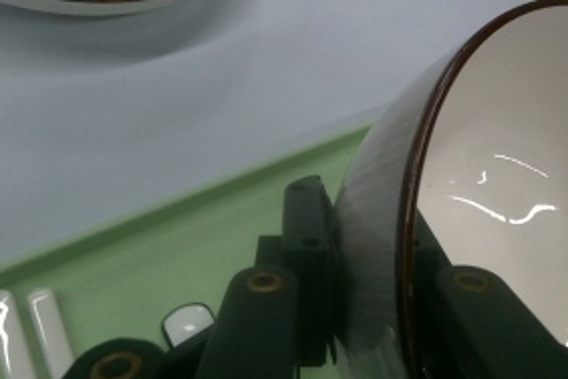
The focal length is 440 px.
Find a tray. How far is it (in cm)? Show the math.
Pixel: (160, 261)
Endpoints: (96, 230), (150, 339)
Size in the image = √((150 - 96)² + (339 - 230)²) = 122 px
True size ≈ 4.1 cm
Depth = focal length · true size / size in the image = 440 · 4.1 / 122 = 14.8 cm
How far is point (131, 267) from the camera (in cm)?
15.4
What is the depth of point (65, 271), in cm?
14.4
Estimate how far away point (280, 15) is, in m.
0.239
